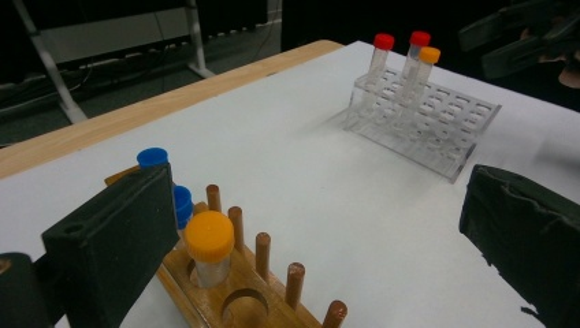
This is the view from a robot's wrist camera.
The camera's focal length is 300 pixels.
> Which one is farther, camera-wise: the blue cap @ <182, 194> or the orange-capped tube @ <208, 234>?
the blue cap
